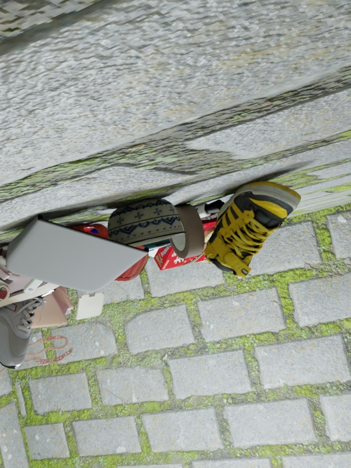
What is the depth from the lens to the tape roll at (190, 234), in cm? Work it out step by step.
Opposite edges: (187, 204), (187, 257)
Real span parallel to the image plane ≈ 9.4 cm
Apparent span = 257 - 204 = 53 px
Focal length ≈ 600 px
Depth = focal length × real span / apparent span = 600 × 9.4 / 53 = 106.4 cm
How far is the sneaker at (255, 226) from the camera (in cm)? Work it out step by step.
Opposite edges: (278, 183), (217, 267)
Real span parallel to the image plane ≈ 17.1 cm
Apparent span = √((278 - 217)² + (267 - 183)²) = 104 px
Depth = focal length × real span / apparent span = 600 × 17.1 / 104 = 98.7 cm
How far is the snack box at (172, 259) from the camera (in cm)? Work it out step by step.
Opposite edges: (154, 261), (216, 219)
Real span parallel to the image plane ≈ 16.5 cm
Apparent span = √((216 - 154)² + (261 - 219)²) = 75 px
Depth = focal length × real span / apparent span = 600 × 16.5 / 75 = 132.0 cm
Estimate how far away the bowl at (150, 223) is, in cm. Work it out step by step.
Opposite edges: (108, 234), (180, 217)
Real span parallel to the image plane ≈ 10.8 cm
Apparent span = √((180 - 108)² + (234 - 217)²) = 74 px
Depth = focal length × real span / apparent span = 600 × 10.8 / 74 = 87.6 cm
